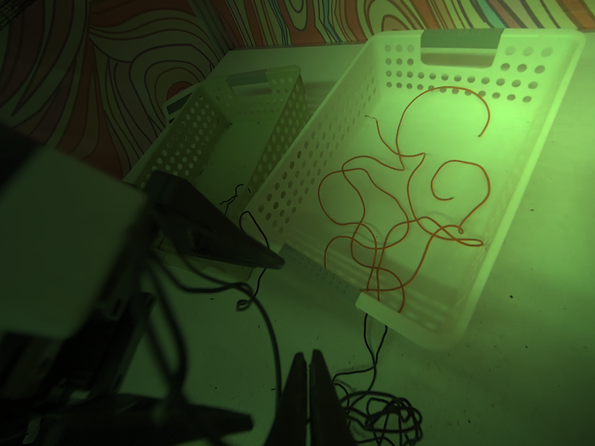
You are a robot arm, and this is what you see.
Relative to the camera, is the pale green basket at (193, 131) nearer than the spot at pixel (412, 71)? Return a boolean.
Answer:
False
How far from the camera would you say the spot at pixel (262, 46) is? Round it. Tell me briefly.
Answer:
It's roughly 66 centimeters from the lens.
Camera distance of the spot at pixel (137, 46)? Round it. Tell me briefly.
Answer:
About 57 centimeters.
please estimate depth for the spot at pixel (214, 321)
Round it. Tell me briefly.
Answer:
Approximately 31 centimeters.
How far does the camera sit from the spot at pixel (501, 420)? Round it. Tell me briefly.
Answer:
Roughly 18 centimeters.
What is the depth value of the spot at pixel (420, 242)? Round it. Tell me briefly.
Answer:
26 centimeters from the camera.
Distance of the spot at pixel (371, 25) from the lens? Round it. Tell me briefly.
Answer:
48 centimeters or so.
